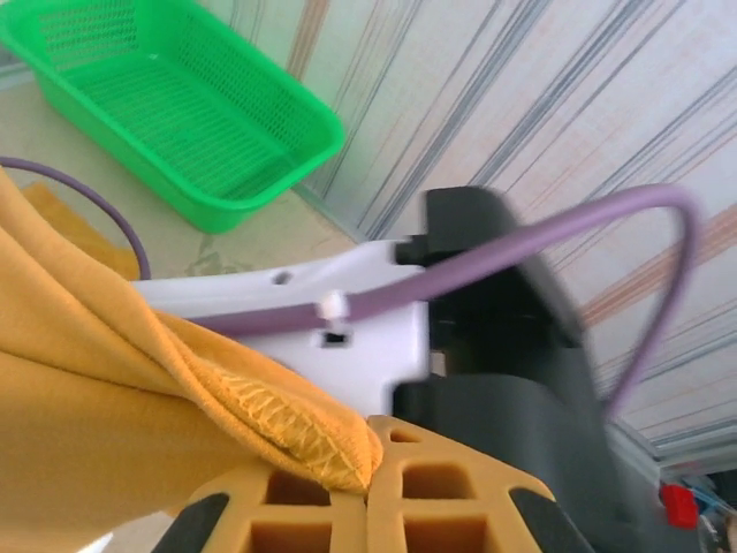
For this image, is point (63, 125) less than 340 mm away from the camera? No.
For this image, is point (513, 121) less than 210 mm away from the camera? No.
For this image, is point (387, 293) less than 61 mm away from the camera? No.
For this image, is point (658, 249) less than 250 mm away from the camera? No.
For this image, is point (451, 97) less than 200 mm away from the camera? No.
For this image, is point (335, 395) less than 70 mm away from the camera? No.
